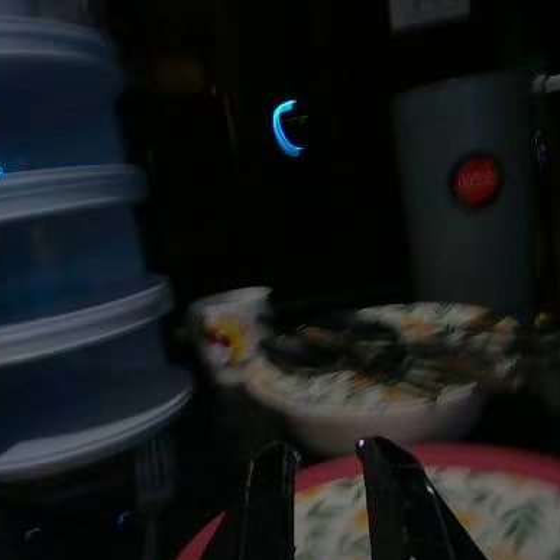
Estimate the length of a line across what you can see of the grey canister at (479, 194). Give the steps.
Actual size ≈ 10.9 cm
Edge pixels: (404, 196), (532, 194)
Apparent size = sqrt((532 - 404)^2 + (196 - 194)^2) = 128 px
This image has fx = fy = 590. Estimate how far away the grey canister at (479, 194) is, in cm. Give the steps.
Depth = focal length * actual size / apparent size = 590 * 10.9 / 128 = 50.2 cm
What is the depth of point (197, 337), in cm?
56.0
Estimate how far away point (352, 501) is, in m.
0.296
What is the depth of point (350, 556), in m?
0.258
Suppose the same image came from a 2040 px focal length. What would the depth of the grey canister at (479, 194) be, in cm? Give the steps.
Depth = focal length * actual size / apparent size = 2040 * 10.9 / 128 = 173.7 cm
